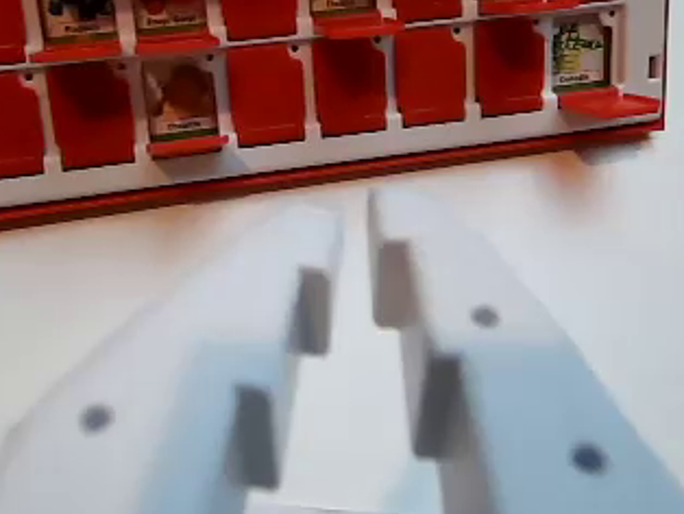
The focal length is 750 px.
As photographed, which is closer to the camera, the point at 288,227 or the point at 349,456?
the point at 288,227

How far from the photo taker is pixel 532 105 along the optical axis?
29.3cm

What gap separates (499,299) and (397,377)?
17.9 cm

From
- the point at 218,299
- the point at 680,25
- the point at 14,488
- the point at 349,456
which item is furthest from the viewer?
the point at 680,25

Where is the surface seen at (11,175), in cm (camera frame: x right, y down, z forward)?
(-11.5, -2.8, 25.5)

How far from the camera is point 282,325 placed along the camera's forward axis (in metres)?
0.082

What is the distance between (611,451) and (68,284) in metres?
0.228

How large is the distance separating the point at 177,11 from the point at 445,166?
0.397ft

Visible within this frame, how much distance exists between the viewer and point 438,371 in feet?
0.259

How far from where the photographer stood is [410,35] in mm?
272

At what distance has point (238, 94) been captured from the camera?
0.867 feet

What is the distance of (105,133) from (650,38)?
0.211 meters

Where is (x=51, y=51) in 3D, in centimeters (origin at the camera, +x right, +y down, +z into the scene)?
(-9.8, -6.9, 24.2)

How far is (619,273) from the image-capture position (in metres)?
0.287

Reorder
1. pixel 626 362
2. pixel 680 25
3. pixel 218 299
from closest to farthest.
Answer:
pixel 218 299, pixel 626 362, pixel 680 25

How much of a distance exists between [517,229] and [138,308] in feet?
0.466

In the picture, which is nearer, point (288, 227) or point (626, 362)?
point (288, 227)

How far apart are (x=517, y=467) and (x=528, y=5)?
24.2 cm

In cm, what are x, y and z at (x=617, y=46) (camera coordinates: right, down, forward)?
(10.8, -8.3, 29.5)

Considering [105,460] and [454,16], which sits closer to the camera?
[105,460]

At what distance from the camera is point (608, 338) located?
0.275m

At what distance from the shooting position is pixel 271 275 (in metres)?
0.090

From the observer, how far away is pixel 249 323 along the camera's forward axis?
0.268 feet
